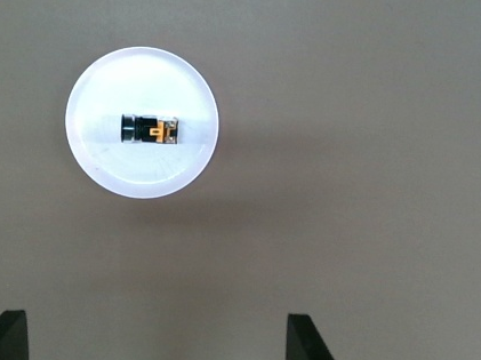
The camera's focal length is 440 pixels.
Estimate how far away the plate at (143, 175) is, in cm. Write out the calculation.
Physical size: about 18.5 cm
Edge pixels: (87, 68), (196, 176)
Size in pixels = sqrt((196 - 87)^2 + (176 - 68)^2) = 153 px
Distance = focal length * physical size / size in pixels = 440 * 18.5 / 153 = 53.2 cm
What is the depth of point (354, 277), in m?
0.606
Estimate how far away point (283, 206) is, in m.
0.582
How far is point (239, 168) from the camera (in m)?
0.570
